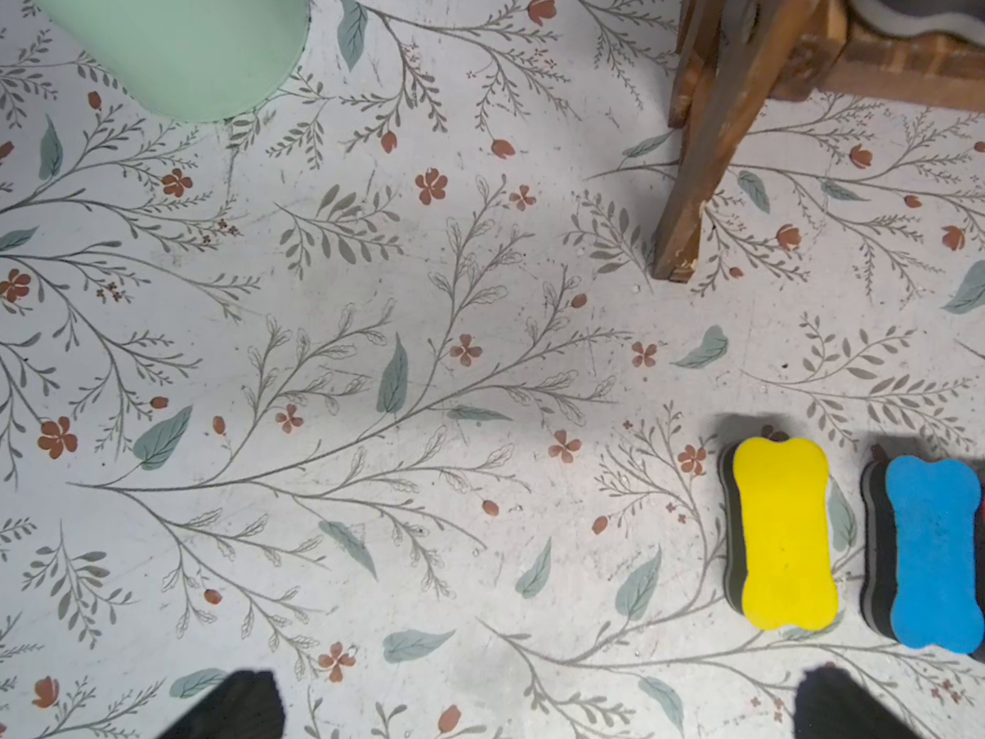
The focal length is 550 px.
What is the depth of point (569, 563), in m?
0.243
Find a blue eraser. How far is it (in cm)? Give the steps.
Position in the image: (934, 493)
Edges: (896, 556), (974, 554)
Span in the image = √((974 − 896)² + (556 − 554)²) = 78 px
True span ≈ 3.1 cm
Depth = focal length × true span / span in the image = 550 × 3.1 / 78 = 21.9 cm
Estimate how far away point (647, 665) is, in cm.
23.6
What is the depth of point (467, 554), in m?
0.245
